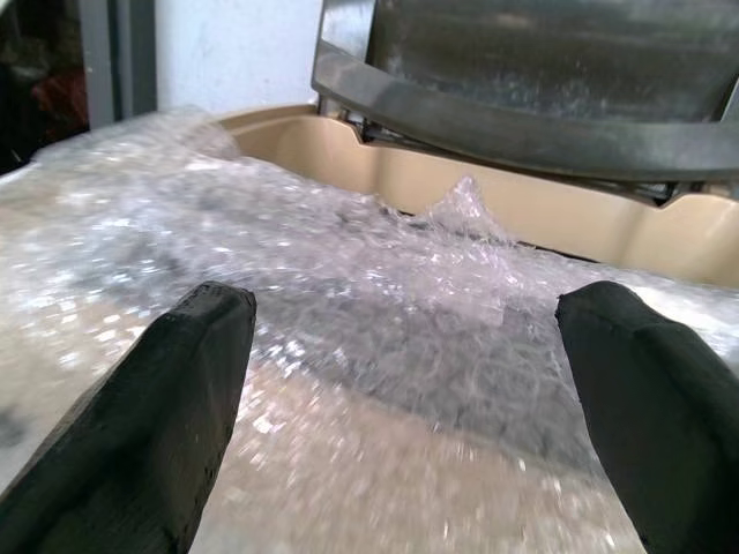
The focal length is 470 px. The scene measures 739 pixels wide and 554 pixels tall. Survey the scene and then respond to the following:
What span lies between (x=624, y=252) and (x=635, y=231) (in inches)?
0.91

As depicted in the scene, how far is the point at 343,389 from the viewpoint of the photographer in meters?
0.156

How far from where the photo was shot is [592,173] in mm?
447

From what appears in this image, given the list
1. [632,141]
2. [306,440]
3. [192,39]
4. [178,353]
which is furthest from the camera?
[192,39]

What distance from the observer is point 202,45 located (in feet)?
2.441

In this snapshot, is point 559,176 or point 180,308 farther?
point 559,176

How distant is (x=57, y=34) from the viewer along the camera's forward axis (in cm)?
92.7

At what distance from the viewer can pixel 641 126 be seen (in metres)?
0.428

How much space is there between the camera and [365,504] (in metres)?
0.148

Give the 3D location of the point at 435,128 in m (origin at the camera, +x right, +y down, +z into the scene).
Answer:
(0.069, -0.150, 0.492)

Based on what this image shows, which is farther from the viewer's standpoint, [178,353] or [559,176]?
[559,176]

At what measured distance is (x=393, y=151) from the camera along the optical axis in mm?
526

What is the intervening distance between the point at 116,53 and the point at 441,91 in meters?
0.543

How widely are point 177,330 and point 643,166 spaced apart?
0.474m

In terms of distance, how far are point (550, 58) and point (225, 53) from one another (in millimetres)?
512

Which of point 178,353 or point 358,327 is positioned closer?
point 178,353

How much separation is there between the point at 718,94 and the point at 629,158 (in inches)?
3.54

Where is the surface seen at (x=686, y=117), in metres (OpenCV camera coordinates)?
(0.295, -0.144, 0.434)

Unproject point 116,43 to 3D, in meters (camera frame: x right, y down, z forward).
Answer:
(-0.395, -0.355, 0.725)

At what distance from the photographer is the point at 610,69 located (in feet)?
1.445

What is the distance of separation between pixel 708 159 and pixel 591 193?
97mm

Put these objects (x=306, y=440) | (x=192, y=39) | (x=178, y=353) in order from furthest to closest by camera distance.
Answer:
1. (x=192, y=39)
2. (x=306, y=440)
3. (x=178, y=353)

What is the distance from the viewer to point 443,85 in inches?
20.19
